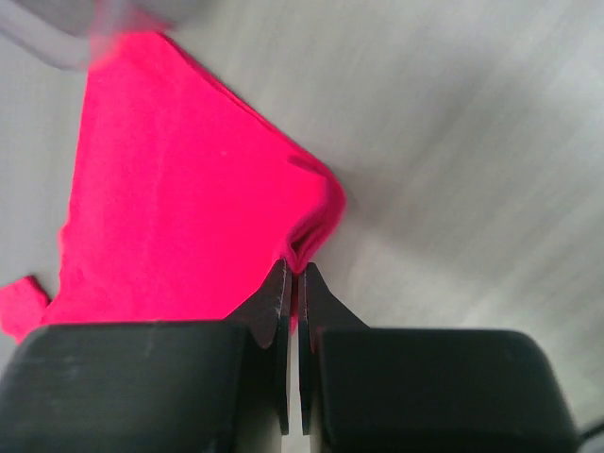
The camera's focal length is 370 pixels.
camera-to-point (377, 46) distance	0.19 meters.
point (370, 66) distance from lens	0.19 meters.
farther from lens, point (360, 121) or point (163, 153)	Point (163, 153).
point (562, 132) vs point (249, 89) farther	Point (249, 89).
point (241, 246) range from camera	0.27 meters.
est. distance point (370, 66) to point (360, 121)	0.03 meters.
